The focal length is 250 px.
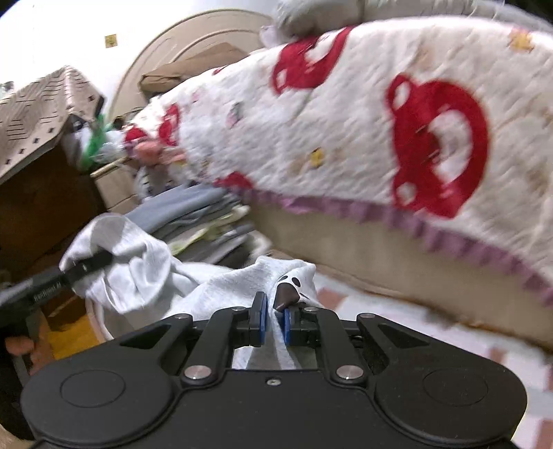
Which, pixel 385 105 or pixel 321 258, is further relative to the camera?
pixel 321 258

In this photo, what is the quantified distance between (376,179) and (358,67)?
0.217 metres

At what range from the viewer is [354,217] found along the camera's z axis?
52.9 centimetres

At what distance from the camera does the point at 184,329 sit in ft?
0.261

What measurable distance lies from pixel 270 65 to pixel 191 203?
37.7 centimetres

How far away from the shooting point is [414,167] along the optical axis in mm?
382

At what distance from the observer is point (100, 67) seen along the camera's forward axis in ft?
2.951

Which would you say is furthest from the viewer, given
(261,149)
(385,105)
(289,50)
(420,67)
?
(261,149)

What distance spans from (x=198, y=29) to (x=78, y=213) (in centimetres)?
126.0

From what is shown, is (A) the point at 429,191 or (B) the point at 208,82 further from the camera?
(B) the point at 208,82

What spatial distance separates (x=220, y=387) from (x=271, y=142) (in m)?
0.590

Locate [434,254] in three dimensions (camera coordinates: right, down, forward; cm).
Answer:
(32.2, 3.3, 43.5)

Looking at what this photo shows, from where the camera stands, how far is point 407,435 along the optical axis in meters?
0.034

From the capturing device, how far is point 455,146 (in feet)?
1.021

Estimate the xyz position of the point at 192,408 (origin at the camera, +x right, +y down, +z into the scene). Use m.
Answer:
(-0.017, 0.036, 0.044)

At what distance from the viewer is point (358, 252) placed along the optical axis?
1.893 ft

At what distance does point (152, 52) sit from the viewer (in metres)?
1.004

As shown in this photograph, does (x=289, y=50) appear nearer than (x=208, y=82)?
Yes

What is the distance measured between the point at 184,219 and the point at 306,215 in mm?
295

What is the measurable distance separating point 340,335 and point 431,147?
40.0 cm

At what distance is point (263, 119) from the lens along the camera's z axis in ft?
1.867

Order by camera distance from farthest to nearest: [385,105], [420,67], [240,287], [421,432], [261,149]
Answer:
[261,149], [385,105], [420,67], [240,287], [421,432]

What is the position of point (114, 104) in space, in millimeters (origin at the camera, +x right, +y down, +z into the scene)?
(-774, -660, 981)
